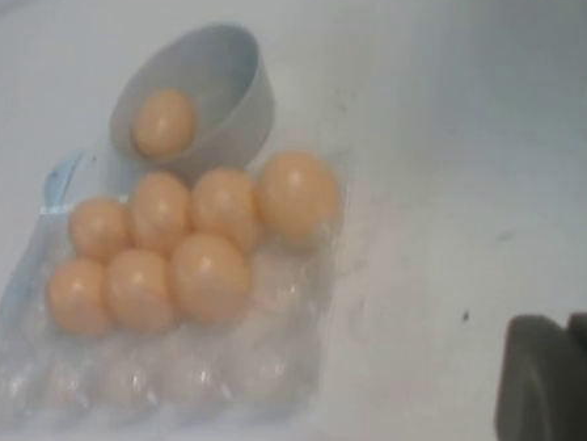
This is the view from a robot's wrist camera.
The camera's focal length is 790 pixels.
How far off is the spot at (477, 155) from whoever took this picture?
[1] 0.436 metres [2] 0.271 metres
[1] 0.436 metres

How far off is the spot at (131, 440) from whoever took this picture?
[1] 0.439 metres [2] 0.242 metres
[1] 0.439 metres

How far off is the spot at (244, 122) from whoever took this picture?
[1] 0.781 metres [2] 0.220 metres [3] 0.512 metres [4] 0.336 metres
[3] 0.512 metres

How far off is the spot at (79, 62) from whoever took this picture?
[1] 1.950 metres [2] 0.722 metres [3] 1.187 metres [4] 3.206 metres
[2] 0.722 metres

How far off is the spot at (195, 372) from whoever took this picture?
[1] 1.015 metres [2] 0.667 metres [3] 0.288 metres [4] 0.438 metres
[4] 0.438 metres

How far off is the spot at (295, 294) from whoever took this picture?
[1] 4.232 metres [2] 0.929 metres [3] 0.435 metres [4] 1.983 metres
[3] 0.435 metres

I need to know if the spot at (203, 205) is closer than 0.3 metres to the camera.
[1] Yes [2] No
[2] No

